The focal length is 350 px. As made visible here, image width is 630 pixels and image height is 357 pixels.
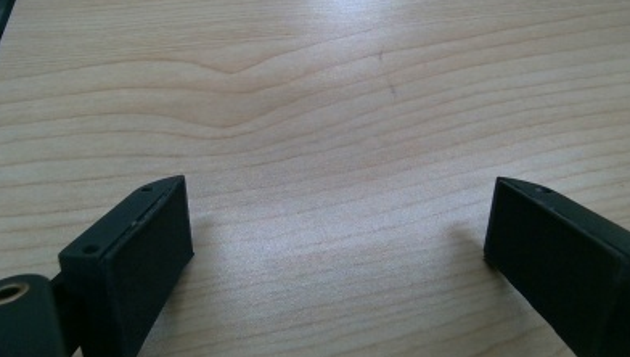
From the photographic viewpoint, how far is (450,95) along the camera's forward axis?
0.419 feet

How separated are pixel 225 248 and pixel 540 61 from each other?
13.6cm

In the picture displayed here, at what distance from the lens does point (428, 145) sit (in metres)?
0.118

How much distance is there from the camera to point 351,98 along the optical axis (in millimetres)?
126

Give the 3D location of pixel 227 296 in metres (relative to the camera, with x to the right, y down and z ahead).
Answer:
(-0.024, 0.032, 0.094)

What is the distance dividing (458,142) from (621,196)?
5.1 centimetres

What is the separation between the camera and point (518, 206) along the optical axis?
0.244 ft

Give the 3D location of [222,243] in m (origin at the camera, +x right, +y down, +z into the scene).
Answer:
(-0.027, 0.019, 0.101)

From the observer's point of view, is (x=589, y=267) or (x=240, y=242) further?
(x=240, y=242)

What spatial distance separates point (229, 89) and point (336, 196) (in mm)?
57

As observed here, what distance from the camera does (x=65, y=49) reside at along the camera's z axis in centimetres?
13.5

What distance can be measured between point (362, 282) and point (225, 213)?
0.045 m

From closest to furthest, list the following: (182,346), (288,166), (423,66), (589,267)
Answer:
1. (589,267)
2. (182,346)
3. (288,166)
4. (423,66)

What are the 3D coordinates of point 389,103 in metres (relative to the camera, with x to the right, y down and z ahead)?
(0.027, -0.027, 0.125)

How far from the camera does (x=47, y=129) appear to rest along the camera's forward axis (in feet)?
0.386

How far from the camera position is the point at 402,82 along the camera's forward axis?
0.130m

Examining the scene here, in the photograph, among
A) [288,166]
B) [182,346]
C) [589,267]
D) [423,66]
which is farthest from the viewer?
[423,66]

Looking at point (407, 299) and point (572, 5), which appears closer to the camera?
point (407, 299)

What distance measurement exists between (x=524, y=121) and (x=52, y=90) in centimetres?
17.1

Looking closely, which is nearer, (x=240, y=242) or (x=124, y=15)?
(x=240, y=242)

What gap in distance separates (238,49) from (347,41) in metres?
0.044

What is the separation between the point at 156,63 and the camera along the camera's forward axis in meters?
0.132

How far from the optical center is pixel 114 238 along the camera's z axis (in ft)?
0.204
